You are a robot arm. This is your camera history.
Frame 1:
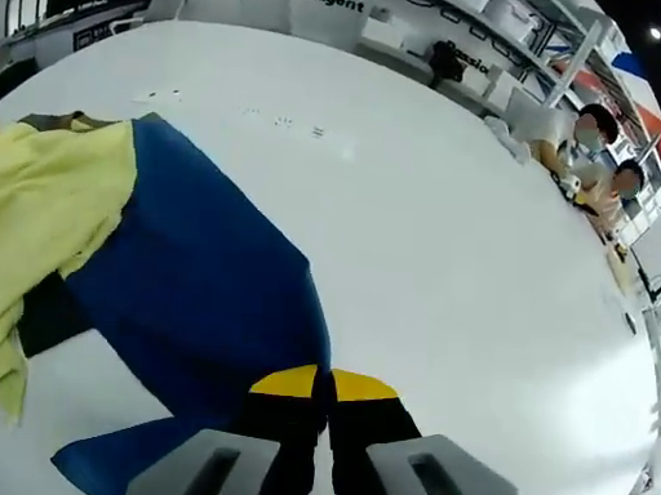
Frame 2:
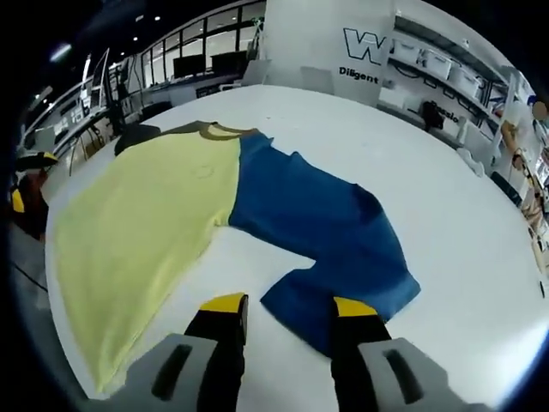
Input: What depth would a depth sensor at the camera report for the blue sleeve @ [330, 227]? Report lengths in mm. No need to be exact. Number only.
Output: 174
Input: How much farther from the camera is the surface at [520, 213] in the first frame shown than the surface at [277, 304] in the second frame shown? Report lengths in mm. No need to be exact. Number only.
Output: 267
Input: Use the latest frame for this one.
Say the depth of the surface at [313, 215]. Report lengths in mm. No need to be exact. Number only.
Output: 184
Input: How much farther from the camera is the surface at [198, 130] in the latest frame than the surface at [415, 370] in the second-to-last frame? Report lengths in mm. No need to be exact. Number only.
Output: 159
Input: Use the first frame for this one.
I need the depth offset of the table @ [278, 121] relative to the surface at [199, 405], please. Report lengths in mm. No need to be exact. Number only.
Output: 181
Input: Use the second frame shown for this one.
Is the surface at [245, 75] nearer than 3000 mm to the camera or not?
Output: Yes.
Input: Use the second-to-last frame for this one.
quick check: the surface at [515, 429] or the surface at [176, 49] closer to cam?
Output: surface at [515, 429]
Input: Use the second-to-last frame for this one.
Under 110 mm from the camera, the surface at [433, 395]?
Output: No.
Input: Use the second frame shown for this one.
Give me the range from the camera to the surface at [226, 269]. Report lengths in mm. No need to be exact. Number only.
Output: 141
